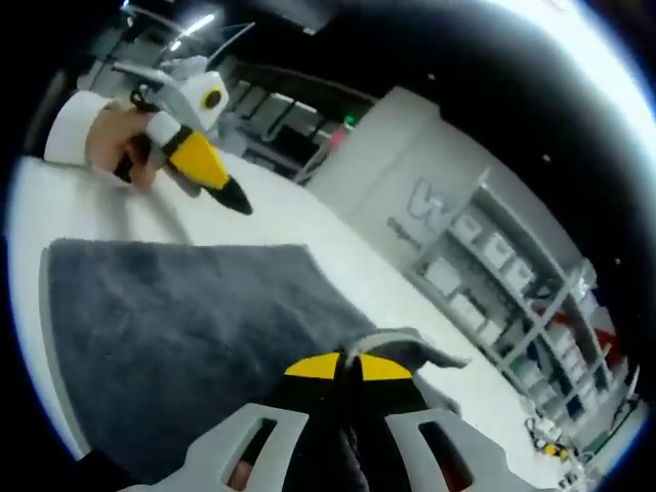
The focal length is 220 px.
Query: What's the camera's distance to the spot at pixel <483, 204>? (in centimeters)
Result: ~201.9 cm.
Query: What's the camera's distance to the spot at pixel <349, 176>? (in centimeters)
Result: ~267.3 cm.
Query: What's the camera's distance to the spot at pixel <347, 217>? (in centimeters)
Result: ~272.2 cm.
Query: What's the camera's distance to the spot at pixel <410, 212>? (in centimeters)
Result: ~247.2 cm.
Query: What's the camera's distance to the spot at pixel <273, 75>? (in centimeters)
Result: ~349.4 cm.
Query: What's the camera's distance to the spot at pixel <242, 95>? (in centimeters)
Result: ~376.5 cm.
